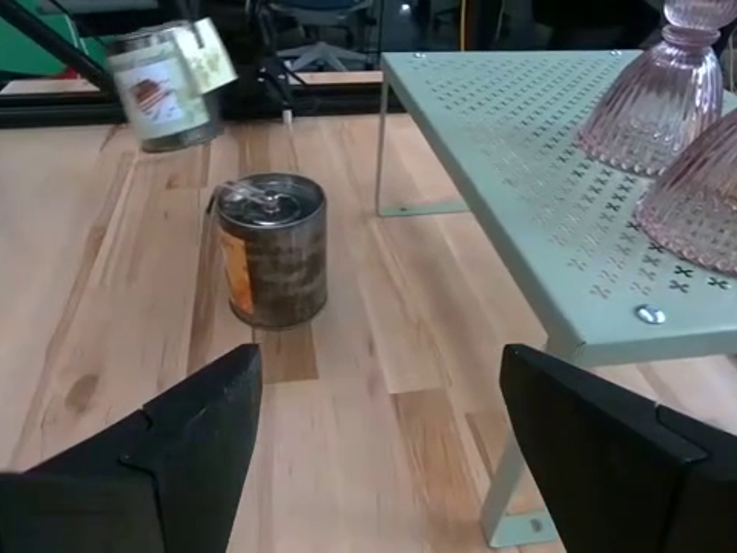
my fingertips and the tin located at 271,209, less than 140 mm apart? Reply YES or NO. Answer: NO.
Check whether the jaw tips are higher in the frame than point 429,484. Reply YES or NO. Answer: YES.
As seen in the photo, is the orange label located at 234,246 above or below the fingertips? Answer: Above.
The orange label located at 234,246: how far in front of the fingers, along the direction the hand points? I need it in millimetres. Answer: 219 mm.
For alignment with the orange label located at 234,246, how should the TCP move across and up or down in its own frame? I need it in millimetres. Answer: Left by 84 mm; down by 40 mm.
